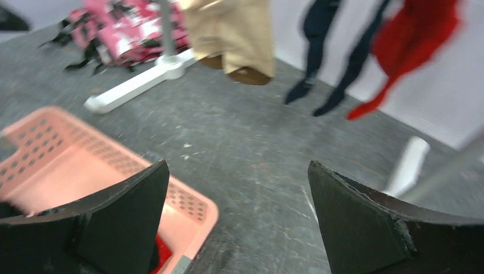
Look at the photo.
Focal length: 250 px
Hey, is the hand aimed at the tan sock at pixel <244, 25> to within about 1 inch?
=> Yes
How much reach is still needed along the approach axis to get level with the black sock at pixel <321, 12>? I need it in inches. Reply in plain English.
=> To be level with the black sock at pixel <321, 12>, the gripper must still advance 6.7 inches.
How much more must the gripper move forward for its fingers to be level with the grey rack pole at pixel <468, 156>? I need it in inches. Reply in plain English.
=> Counting only the direction the gripper points, the grey rack pole at pixel <468, 156> is ahead of the jaw tips by 2.8 inches.
